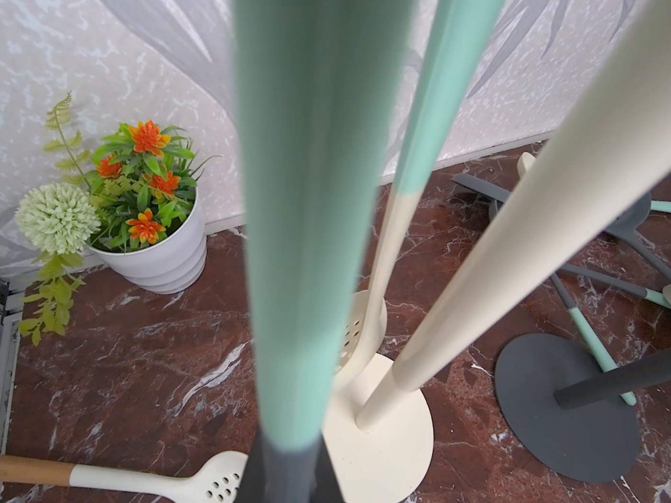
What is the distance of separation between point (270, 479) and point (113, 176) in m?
0.326

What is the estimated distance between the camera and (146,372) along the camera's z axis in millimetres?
339

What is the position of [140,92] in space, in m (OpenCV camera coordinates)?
(-0.203, -0.154, 0.315)

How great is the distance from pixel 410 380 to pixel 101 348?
361 mm

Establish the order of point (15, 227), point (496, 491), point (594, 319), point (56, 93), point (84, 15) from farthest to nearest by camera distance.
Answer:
point (594, 319) → point (15, 227) → point (496, 491) → point (56, 93) → point (84, 15)

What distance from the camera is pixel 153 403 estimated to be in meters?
0.323

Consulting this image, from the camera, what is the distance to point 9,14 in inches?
9.08

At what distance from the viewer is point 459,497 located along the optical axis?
315 mm

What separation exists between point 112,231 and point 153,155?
0.313 feet

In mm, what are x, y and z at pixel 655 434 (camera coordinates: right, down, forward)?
(326, 178, 369)

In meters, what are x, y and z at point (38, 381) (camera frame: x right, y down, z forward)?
(-0.335, 0.137, 0.319)

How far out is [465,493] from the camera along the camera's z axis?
0.318 metres

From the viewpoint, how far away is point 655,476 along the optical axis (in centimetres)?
34.8

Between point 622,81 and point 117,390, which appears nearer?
point 622,81

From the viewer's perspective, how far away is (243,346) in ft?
1.206

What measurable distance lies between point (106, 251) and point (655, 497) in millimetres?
576

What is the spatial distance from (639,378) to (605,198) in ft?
1.034

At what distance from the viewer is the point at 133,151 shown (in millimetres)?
271

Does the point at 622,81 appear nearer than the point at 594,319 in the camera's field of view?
Yes

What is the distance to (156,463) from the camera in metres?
0.296

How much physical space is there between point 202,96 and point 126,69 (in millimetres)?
76

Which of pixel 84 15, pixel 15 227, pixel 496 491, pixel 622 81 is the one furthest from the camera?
pixel 15 227

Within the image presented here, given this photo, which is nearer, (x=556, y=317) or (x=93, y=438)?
(x=93, y=438)
